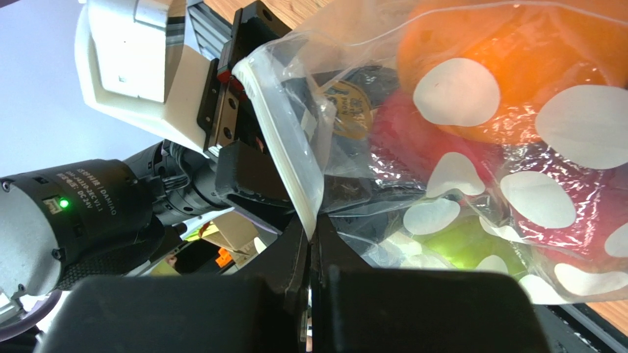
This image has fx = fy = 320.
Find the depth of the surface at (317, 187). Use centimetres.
12.9 cm.
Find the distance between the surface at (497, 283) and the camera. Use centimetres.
3.3 cm.
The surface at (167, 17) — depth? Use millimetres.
113 mm.
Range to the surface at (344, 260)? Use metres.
0.086 m.
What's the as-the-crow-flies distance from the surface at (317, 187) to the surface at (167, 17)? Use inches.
3.3 in.
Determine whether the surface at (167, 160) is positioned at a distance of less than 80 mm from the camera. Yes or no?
No.
